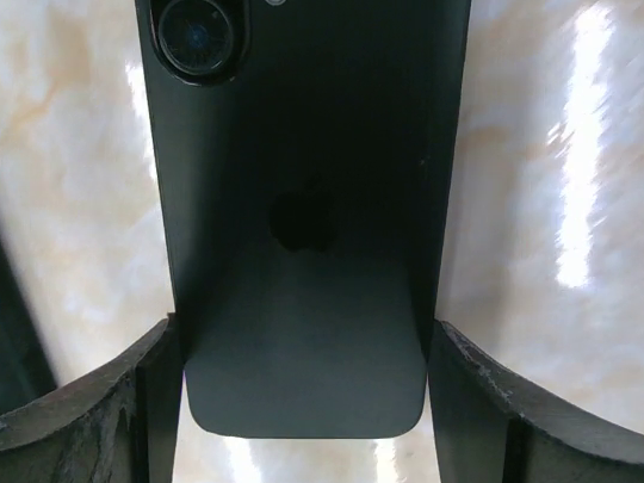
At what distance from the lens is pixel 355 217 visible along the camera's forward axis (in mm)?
126

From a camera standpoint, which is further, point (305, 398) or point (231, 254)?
point (305, 398)

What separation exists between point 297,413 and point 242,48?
0.10 metres

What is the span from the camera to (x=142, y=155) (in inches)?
5.88

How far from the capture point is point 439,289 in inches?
5.74

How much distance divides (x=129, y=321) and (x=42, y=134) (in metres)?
0.07

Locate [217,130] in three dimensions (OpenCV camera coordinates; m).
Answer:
(-0.023, -0.025, 0.116)

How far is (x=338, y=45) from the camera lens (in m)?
0.11

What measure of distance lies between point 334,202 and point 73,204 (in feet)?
0.29

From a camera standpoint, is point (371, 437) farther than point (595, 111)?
Yes

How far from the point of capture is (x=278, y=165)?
0.393 feet

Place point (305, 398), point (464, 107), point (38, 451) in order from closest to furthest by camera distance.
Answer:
point (38, 451) → point (464, 107) → point (305, 398)

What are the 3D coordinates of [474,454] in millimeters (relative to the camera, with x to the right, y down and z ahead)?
(29, 41, 98)

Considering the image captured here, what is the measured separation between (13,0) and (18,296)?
96mm

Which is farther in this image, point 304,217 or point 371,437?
point 371,437

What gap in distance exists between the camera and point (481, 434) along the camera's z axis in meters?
0.09

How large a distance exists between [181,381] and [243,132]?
60 millimetres

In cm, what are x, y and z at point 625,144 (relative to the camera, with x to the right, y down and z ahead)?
(7.1, -2.3, 12.0)

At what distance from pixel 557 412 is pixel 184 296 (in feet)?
0.31

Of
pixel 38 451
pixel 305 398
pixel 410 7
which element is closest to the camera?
pixel 38 451

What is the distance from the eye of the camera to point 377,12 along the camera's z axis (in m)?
0.10

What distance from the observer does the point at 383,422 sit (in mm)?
159

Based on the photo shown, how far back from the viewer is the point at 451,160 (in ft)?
0.40
